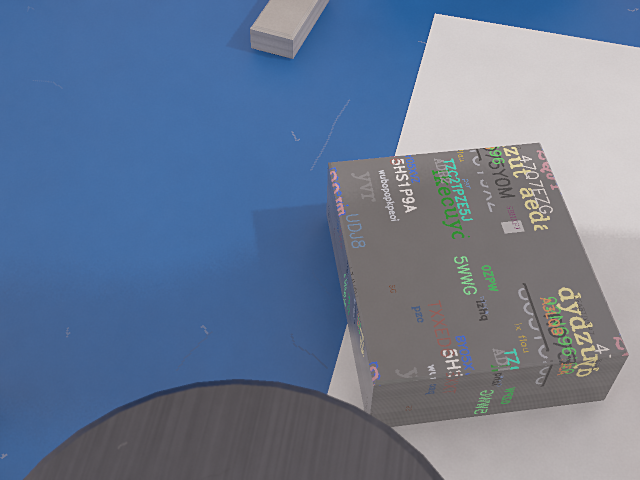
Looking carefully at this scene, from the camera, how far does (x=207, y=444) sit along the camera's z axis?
0.381ft

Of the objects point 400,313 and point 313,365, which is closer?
point 400,313

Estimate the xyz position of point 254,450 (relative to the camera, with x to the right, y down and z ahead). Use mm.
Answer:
(-9, 28, 116)

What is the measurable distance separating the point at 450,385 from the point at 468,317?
0.020 metres

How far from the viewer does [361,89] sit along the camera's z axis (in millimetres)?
352

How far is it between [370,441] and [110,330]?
0.179 metres

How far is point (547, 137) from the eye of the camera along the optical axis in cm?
33.5

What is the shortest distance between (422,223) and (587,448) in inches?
3.22

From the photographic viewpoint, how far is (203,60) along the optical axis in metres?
0.362

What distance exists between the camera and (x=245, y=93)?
1.147 feet

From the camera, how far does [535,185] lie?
11.12 inches

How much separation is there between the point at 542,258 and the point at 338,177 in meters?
0.069

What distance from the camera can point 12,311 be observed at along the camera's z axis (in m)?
0.284

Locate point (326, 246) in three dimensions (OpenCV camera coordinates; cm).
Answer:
(0.2, 0.2, 30.2)

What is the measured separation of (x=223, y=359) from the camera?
0.898 feet

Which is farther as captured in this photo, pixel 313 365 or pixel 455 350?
pixel 313 365

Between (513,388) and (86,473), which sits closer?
(86,473)
